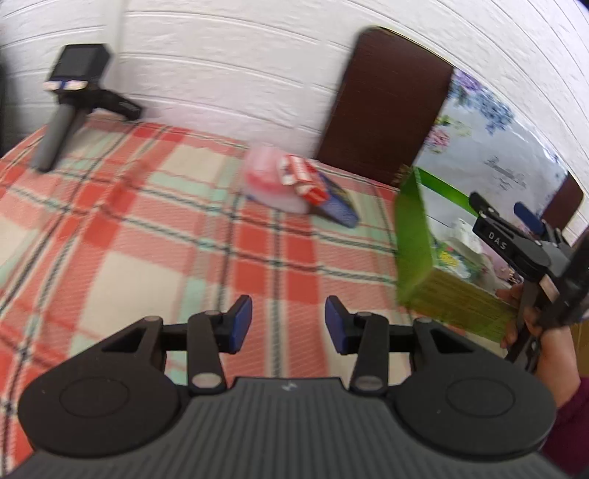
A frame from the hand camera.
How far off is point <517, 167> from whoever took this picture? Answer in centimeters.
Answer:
41.7 centimeters from the camera.
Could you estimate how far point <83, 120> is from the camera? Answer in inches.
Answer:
About 11.4 inches.
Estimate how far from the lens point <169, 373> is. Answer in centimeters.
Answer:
Approximately 16.1 centimeters.
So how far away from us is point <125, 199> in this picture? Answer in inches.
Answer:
9.9 inches or so.
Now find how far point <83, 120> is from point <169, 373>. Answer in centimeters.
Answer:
Somewhere around 36.6 centimeters.
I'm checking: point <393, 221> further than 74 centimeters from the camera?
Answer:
no
